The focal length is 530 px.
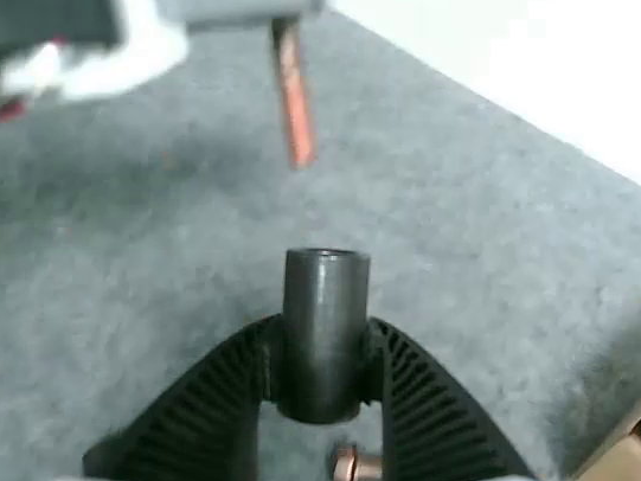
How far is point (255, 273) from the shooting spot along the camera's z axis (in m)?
0.28

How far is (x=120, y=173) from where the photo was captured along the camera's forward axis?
0.32m

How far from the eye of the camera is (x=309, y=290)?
4.56 inches

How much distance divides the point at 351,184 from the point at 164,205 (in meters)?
0.12

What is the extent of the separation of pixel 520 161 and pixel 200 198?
247mm

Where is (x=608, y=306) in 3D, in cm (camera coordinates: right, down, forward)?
(17.2, 3.9, 31.1)

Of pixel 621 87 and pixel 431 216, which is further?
pixel 621 87

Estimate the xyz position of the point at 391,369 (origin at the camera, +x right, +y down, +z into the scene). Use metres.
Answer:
(0.015, 0.026, 0.109)

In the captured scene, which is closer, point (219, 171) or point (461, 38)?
point (219, 171)

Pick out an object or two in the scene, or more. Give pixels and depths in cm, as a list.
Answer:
- black sleeve (325,326): 11.5 cm

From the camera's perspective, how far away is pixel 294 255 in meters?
0.12

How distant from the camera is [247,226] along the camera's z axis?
30.8 centimetres

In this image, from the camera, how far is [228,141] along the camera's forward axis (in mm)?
360

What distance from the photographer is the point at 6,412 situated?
0.22 meters

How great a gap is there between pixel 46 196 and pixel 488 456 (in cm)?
28.6

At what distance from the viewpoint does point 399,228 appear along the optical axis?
330 millimetres

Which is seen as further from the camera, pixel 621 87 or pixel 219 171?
pixel 621 87

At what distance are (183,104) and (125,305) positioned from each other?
17.5cm
